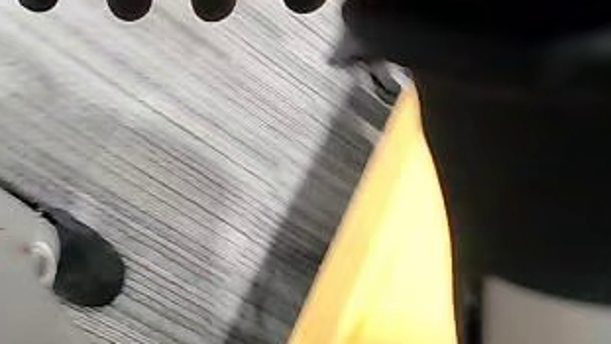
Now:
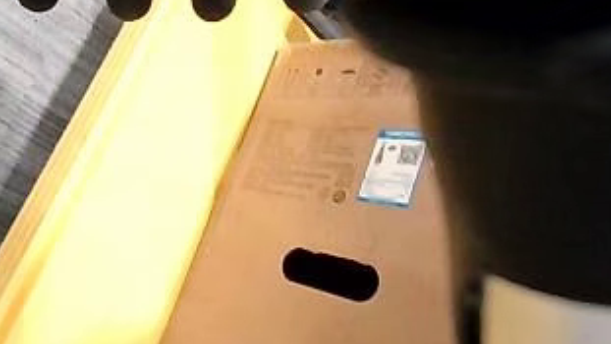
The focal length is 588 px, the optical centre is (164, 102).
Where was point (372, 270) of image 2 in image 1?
out of view
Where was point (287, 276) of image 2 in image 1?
out of view
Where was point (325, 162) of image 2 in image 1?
out of view
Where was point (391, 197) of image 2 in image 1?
out of view
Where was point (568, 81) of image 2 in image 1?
on the gripper
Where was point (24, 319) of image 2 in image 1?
out of view
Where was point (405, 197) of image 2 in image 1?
out of view
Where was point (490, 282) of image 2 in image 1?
on the gripper
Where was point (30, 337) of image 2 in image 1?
out of view
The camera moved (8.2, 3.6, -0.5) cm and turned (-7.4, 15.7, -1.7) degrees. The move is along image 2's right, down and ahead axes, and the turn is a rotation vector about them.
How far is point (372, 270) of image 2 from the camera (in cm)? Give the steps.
Match in image 1: out of view, so can't triangulate
Estimated depth ≈ 41.4 cm
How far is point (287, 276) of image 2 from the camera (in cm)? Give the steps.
Match in image 1: out of view, so can't triangulate
Estimated depth ≈ 46.2 cm
